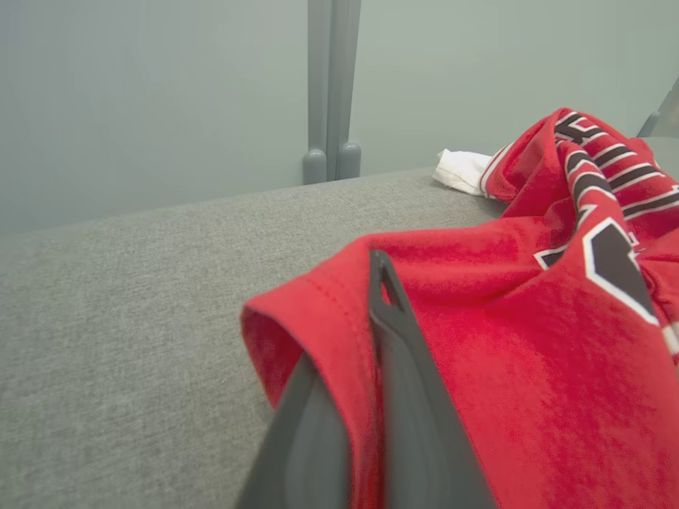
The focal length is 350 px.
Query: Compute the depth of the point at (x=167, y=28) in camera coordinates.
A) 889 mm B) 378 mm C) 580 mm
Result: B
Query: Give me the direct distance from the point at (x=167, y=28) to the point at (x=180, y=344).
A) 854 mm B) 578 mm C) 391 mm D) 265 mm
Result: C
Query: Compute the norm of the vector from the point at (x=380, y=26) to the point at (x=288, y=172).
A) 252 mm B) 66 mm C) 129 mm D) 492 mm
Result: A
